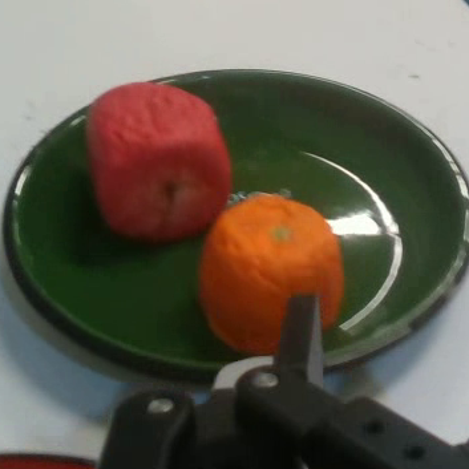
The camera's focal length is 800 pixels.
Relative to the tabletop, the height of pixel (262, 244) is 5 cm.
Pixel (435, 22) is 0 cm above the tabletop.
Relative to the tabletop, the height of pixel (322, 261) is 4 cm.
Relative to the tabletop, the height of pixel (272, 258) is 5 cm.
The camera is 29 cm above the tabletop.
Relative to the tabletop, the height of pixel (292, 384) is 18 cm.
